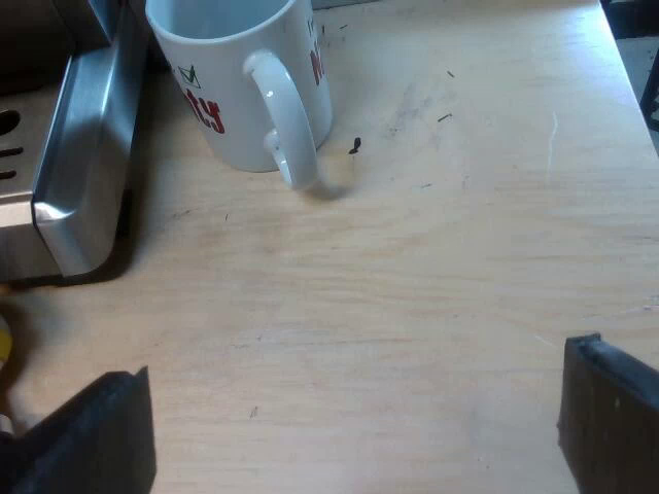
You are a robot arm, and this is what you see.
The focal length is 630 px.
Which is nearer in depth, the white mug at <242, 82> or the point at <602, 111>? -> white mug at <242, 82>
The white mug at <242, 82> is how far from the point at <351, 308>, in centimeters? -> 12.3
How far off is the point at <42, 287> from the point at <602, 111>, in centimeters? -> 32.8
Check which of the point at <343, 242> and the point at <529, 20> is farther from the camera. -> point at <529, 20>
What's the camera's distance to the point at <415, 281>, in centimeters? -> 31.7
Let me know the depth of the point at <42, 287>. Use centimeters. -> 35.1
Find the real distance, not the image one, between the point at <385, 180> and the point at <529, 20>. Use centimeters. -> 15.5
